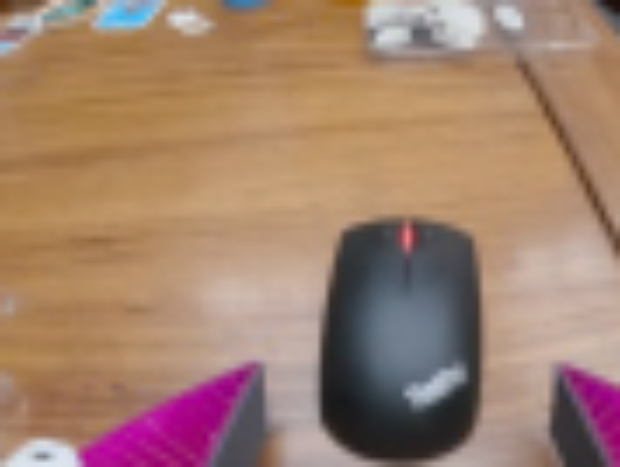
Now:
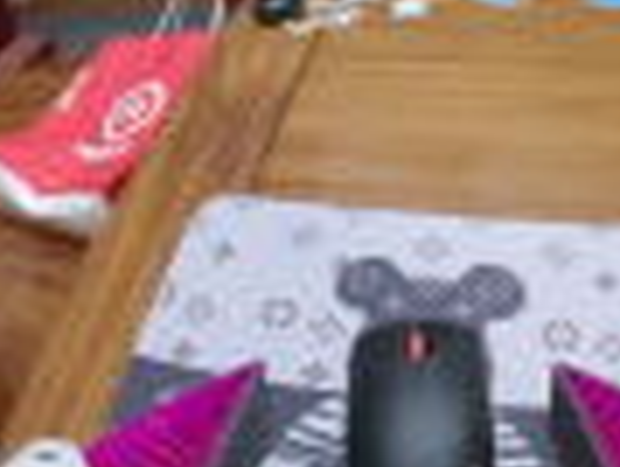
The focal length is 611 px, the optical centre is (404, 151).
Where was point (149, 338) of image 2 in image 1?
out of view
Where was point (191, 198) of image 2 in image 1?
out of view
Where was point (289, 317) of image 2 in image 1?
out of view
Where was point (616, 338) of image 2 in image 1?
out of view
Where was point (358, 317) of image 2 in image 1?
out of view
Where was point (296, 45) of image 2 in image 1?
out of view
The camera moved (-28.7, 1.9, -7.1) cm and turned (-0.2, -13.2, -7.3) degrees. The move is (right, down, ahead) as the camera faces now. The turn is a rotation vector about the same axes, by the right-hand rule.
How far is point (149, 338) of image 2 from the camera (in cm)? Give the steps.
Same point in image 1: out of view, so can't triangulate
Depth ≈ 26.2 cm
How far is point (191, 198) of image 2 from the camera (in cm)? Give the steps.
Same point in image 1: out of view, so can't triangulate
Depth ≈ 33.7 cm
